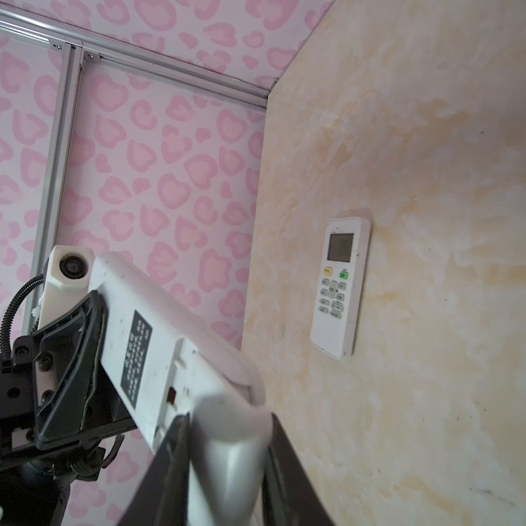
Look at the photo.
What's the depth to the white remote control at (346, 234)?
29.5 cm.

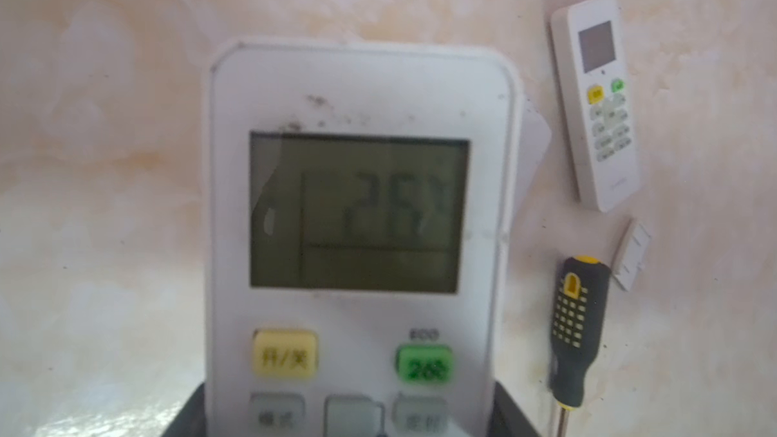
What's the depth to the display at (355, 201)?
7.6 cm.

